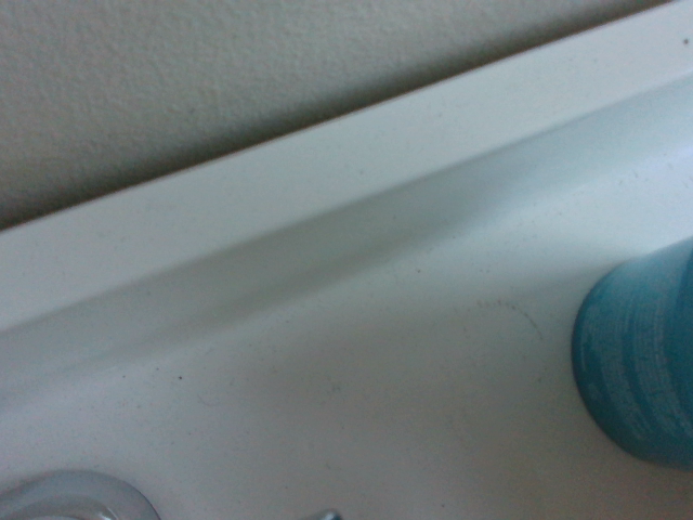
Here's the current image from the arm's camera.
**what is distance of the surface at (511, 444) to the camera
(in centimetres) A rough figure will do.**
That's 21 cm.

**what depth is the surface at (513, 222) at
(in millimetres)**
It's about 228 mm away.

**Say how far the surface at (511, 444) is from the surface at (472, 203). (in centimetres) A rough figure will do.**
It's about 8 cm.

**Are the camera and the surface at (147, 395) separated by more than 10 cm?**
yep

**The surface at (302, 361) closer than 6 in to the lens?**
nope

